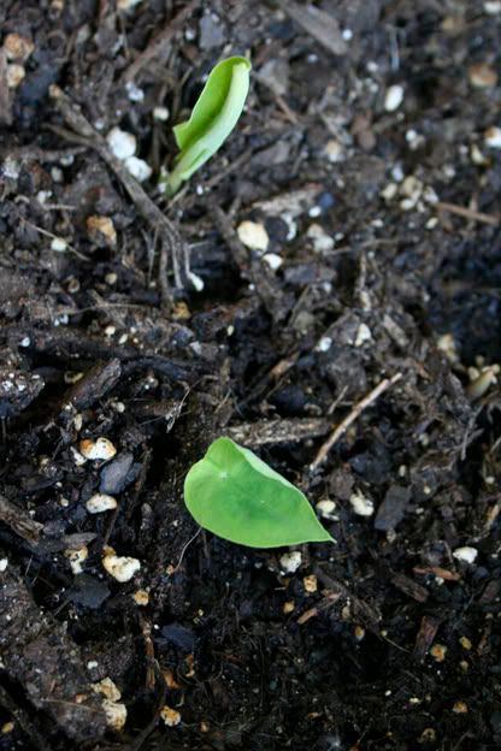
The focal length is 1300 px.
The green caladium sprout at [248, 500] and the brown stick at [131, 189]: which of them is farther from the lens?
brown stick

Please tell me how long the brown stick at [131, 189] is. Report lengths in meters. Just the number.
0.06

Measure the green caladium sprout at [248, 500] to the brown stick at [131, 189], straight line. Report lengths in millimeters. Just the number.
87

